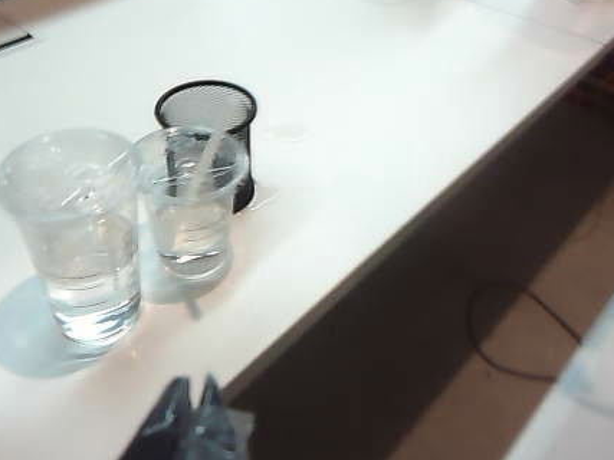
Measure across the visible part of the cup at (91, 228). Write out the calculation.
Actual size ≈ 15.9 cm
Edges: (46, 134), (136, 319)
Apparent size = √((136 - 46)² + (319 - 134)²) = 206 px
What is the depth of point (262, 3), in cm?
99.0
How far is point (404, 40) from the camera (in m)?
0.899
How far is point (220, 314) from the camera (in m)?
0.522
